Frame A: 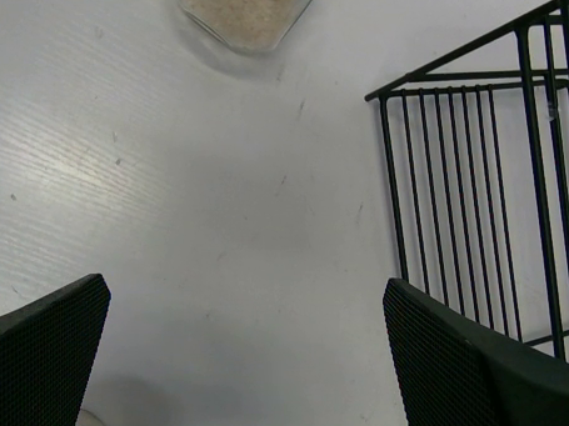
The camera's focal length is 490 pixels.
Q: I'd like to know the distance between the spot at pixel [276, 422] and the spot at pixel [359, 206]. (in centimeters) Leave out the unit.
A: 16.3
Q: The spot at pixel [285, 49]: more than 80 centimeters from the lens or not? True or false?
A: False
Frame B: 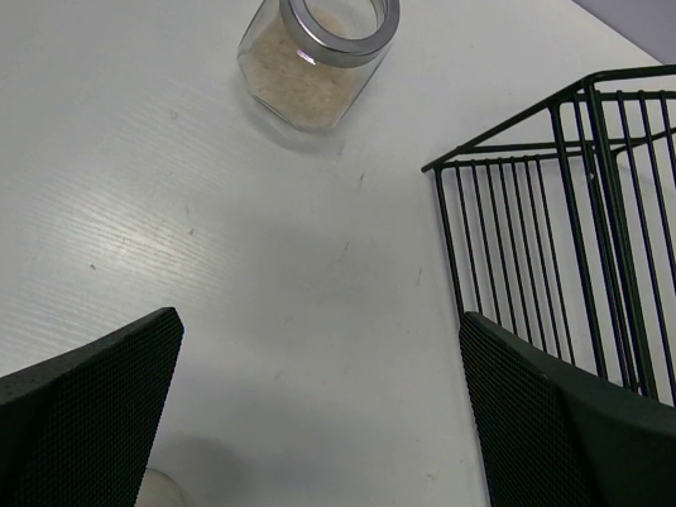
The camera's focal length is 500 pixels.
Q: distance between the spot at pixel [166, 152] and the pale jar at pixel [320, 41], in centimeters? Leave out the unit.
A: 13.2
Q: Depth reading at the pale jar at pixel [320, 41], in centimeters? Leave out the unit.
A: 26.6
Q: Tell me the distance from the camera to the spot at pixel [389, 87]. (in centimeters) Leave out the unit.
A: 39.3
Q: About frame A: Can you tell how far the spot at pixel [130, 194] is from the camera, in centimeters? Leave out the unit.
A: 30.3
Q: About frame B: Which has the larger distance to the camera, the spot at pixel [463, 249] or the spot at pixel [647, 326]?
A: spot at pixel [647, 326]
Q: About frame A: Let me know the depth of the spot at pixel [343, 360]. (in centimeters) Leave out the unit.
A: 35.3
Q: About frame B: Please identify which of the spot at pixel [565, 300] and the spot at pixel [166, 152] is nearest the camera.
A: spot at pixel [166, 152]
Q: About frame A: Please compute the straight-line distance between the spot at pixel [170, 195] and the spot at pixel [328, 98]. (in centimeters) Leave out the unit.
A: 13.3
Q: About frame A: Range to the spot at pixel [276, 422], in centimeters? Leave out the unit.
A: 33.3
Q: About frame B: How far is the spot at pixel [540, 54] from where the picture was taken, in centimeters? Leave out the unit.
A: 44.8
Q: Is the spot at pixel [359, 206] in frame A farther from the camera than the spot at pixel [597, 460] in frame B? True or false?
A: True
